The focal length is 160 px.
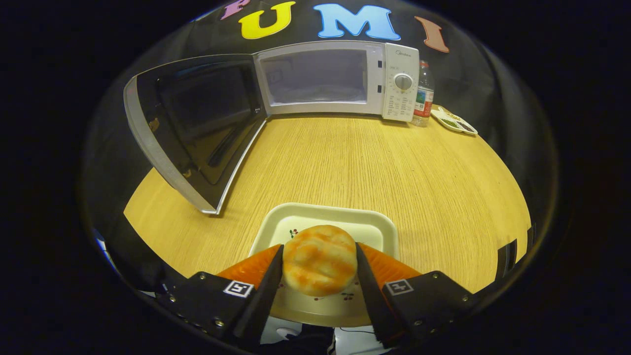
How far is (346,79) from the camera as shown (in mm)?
298

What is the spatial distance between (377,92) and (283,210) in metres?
0.34

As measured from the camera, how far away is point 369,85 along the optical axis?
276 mm

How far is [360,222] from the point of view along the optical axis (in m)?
0.18

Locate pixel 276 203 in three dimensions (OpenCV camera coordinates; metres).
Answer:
(-0.059, 0.031, 0.215)

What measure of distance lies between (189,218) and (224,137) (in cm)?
17.0

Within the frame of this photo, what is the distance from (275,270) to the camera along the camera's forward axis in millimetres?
100

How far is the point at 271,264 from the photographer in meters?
0.10

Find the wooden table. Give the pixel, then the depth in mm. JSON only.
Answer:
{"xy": [374, 162], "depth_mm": 256}

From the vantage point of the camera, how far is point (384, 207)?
0.20 metres

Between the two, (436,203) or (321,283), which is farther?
(436,203)

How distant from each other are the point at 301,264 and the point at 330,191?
0.13m

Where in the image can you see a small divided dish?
(453, 121)

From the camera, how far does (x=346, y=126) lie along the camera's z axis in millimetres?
350

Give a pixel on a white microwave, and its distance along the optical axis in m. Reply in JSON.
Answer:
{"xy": [400, 81], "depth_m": 0.243}

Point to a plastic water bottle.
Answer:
(423, 96)

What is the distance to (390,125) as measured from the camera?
0.35 meters

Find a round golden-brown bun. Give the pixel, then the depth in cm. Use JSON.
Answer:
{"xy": [319, 260], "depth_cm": 10.5}

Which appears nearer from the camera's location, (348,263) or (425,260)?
(348,263)

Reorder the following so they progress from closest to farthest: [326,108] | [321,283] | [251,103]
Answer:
[321,283]
[251,103]
[326,108]

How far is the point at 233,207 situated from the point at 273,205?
2.61 inches

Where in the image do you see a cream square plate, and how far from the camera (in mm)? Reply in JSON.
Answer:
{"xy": [329, 217], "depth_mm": 186}

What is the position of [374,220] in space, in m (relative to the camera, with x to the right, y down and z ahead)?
(0.063, 0.048, 0.174)
